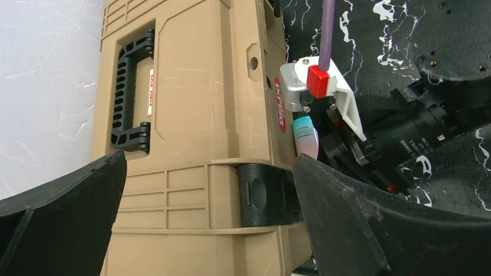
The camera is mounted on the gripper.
[request] How deep is the tan toolbox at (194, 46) relative to the fingertips, in the gripper's pointing direction, in inches? Format: JSON
[reply] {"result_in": 6.3}
[request] to reach the tan toolbox do the jaws go right? Format: JSON
[reply] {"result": false}
